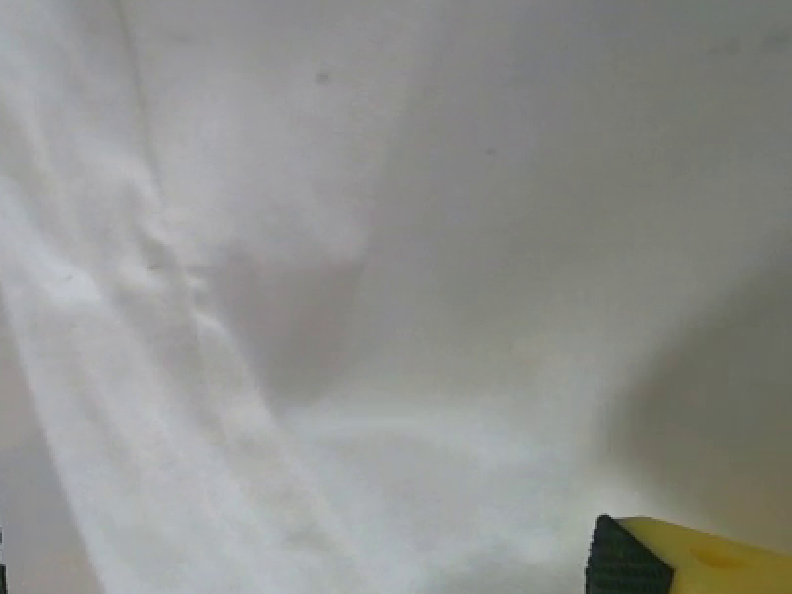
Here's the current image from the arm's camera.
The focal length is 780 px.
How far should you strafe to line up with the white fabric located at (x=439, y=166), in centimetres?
Probably 2.0 centimetres to the right.

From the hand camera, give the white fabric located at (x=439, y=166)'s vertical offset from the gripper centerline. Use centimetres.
A correction of 3.7 centimetres up.

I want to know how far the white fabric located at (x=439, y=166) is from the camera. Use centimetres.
10.7 centimetres from the camera.

